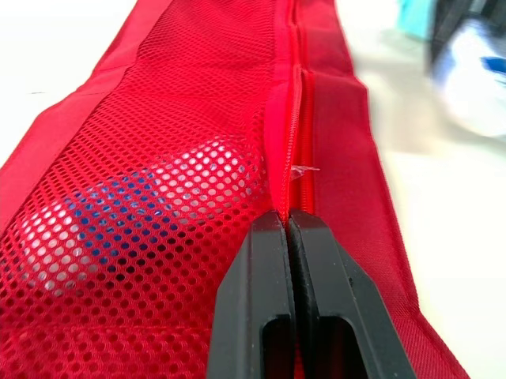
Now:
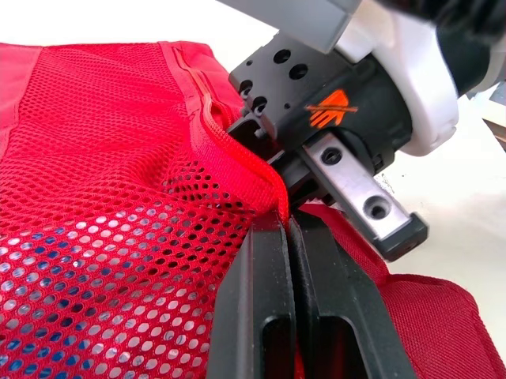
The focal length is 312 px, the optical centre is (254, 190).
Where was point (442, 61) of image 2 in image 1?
out of view
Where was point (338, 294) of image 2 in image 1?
on the gripper
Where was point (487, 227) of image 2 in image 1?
out of view
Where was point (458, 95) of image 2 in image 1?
out of view
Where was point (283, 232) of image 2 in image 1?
on the gripper
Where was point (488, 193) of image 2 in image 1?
out of view
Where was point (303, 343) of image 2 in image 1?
on the gripper
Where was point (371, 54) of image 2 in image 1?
out of view
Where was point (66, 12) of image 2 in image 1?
out of view
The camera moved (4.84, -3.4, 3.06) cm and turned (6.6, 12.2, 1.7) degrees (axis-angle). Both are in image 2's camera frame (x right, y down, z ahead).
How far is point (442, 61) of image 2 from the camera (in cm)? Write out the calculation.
Same point in image 1: out of view, so can't triangulate
Depth ≈ 7.5 cm
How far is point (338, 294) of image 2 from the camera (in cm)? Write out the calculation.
Same point in image 1: it moves with the camera, so can't triangulate
Depth ≈ 6.2 cm
